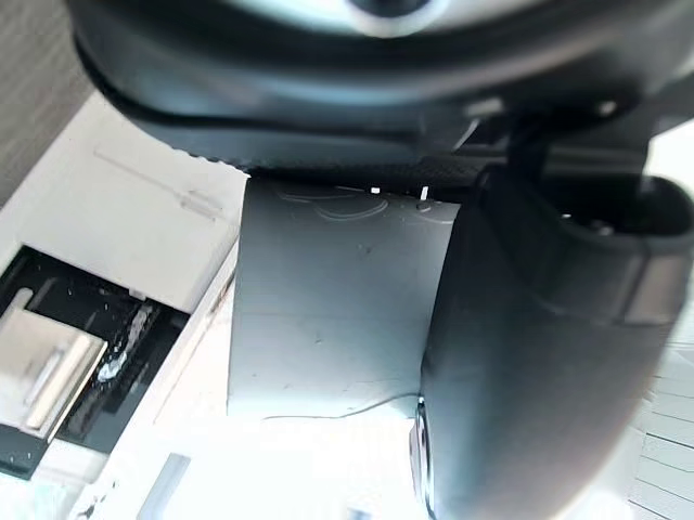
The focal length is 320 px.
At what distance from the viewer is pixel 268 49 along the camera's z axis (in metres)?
0.042

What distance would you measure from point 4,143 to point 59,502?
1.257 m

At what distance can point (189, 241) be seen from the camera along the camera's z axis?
129.9cm

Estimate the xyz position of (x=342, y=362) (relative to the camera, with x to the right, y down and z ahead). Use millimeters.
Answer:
(-5, 22, 80)

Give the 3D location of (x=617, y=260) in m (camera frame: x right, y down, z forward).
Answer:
(0.032, -0.002, 0.041)

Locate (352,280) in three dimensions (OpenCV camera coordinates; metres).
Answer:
(-0.003, 0.001, 0.080)

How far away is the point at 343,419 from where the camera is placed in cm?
8.4

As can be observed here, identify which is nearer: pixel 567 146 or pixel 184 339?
pixel 567 146

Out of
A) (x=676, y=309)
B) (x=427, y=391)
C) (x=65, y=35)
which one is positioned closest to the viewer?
(x=676, y=309)

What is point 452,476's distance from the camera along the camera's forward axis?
0.230 feet

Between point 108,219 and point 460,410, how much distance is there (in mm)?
1522

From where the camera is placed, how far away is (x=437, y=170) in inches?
2.80

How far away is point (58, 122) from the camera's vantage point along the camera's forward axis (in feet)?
3.873

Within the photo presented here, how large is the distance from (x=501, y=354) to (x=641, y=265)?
0.075ft

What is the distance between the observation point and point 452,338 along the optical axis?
0.211 feet

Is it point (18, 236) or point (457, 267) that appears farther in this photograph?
point (18, 236)

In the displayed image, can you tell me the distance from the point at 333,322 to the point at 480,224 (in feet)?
0.135

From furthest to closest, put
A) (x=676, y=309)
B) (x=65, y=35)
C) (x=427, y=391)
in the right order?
1. (x=65, y=35)
2. (x=427, y=391)
3. (x=676, y=309)

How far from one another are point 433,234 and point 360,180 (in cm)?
2.3

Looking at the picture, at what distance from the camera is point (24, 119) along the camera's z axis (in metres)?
1.071

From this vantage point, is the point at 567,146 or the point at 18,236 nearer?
the point at 567,146

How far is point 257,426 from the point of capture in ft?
0.269

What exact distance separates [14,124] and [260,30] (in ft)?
5.202
